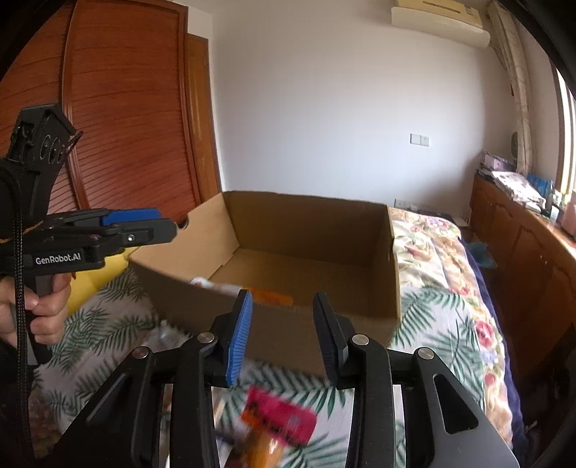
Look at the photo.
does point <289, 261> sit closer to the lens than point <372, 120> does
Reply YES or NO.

YES

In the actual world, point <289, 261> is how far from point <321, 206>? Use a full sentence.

Point <321, 206> lies at a distance from point <289, 261> of about 12.2 cm.

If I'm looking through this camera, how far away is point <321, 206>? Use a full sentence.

From the viewpoint of this photo, point <321, 206> is 36.2 cm away.

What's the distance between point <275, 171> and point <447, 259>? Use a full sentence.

Measured point to point, point <275, 171> and point <447, 259> are 171.2 cm apart.

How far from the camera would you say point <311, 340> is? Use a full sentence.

Along the camera's viewing axis, point <311, 340> is 17.2 cm out.

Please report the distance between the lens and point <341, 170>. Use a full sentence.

From the viewpoint of this photo, point <341, 170> is 189.2 cm away.

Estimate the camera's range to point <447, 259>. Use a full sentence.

The camera sees point <447, 259> at a depth of 78.6 cm.

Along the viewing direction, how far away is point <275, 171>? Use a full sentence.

Measured from the camera, point <275, 171> is 210.5 cm away.

